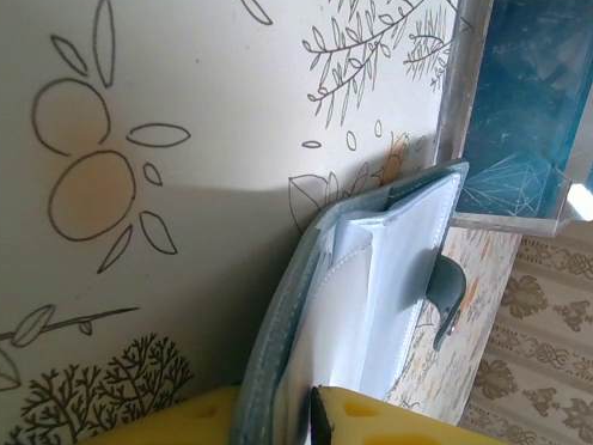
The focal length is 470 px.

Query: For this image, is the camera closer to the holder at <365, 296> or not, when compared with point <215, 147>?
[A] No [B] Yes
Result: A
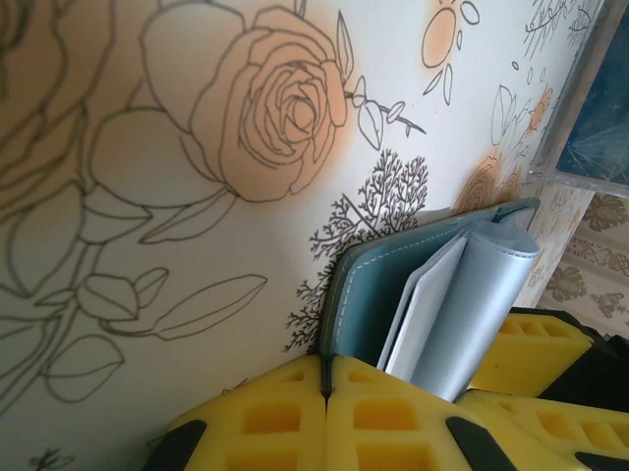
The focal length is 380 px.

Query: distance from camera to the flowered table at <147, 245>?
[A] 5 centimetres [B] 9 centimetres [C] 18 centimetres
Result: A
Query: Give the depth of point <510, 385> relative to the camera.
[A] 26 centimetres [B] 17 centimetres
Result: B
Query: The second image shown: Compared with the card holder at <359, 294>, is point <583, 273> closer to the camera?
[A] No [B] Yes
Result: A
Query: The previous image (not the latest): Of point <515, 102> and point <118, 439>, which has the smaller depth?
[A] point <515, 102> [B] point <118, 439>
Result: B
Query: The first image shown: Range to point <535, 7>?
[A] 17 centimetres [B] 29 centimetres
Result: A
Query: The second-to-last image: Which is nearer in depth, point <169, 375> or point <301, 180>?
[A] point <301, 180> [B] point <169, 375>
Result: B
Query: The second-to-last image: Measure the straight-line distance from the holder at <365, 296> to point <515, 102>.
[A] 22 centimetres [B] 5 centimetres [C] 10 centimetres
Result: C
